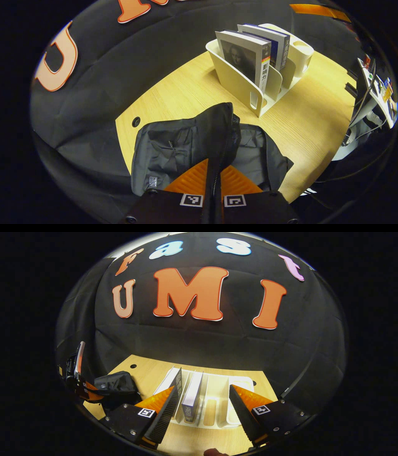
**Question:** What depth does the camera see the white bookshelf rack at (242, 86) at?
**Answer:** 29.6 cm

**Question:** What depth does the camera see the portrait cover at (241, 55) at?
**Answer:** 24.6 cm

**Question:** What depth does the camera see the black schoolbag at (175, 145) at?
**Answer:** 32.1 cm

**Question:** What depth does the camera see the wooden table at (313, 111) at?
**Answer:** 26.9 cm

